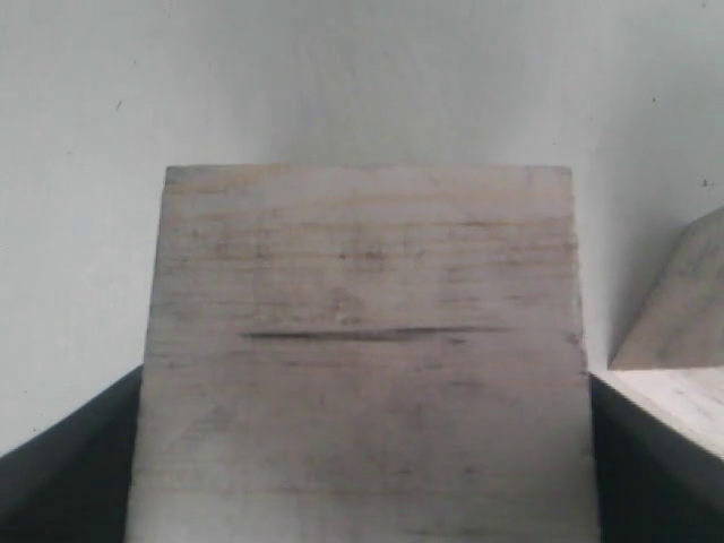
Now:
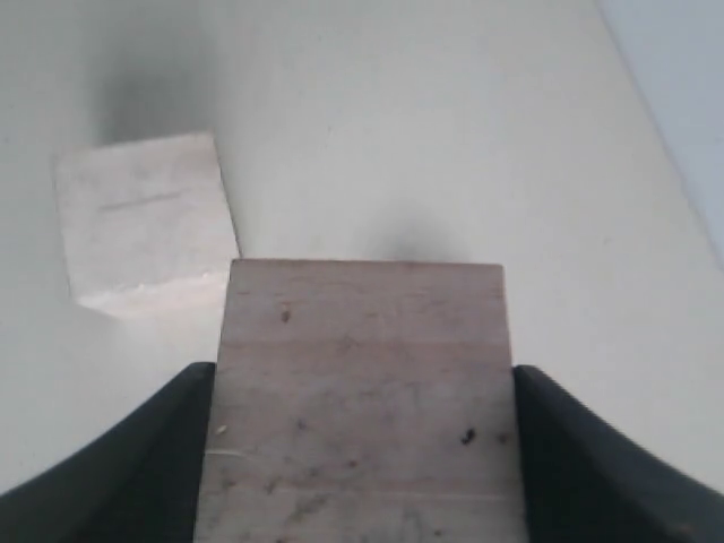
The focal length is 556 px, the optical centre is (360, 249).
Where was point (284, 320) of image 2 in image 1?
moved
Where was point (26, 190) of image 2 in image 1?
[129, 195]
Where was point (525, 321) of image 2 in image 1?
out of view
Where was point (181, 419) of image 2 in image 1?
on the gripper
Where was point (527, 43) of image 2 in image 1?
out of view
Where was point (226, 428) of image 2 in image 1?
moved
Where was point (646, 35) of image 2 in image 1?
out of view
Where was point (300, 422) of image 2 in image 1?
moved
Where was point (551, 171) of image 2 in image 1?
out of view
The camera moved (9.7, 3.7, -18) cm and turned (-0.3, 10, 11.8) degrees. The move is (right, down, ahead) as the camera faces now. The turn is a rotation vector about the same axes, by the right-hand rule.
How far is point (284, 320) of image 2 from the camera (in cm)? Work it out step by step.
In image 1: it moved, so can't triangulate
Estimated depth ≈ 11.2 cm
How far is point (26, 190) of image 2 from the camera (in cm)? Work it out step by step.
In image 1: (129, 195)
Lens distortion: small
Corrected for the turn = (129, 195) rotated by (0.3, -10, -11.8) degrees = (-2, 250)
Parallax in y = 250 - 190 = 60 px
Pixels from centre = 250 - 249 = 1 px
Depth = (focal length * move down - pixels from centre * move ahead) / parallax = (556 * 3.7 - 1 * (-18)) / 60 = (2057.2 - (-18)) / 60 = 2075.2 / 60 = 34.6 cm
